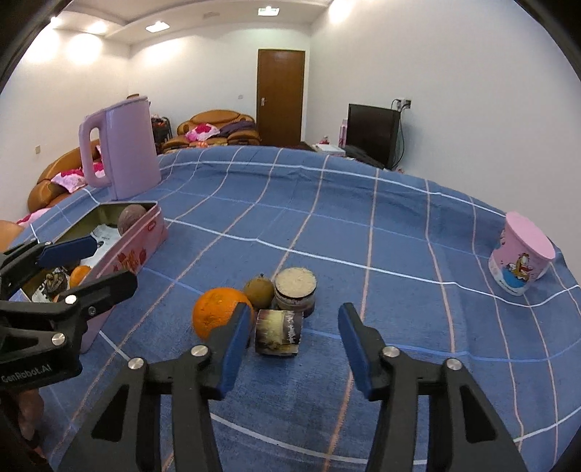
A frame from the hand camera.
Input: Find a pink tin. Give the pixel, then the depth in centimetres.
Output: <134, 251>, 20.1 cm
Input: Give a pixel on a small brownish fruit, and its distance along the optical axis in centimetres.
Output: <259, 291>, 17.5 cm
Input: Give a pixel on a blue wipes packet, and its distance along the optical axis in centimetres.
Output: can't see any blue wipes packet
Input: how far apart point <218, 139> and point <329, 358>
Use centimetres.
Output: 329.6 cm
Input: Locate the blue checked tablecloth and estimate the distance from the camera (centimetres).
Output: <381, 254>, 25.1 cm
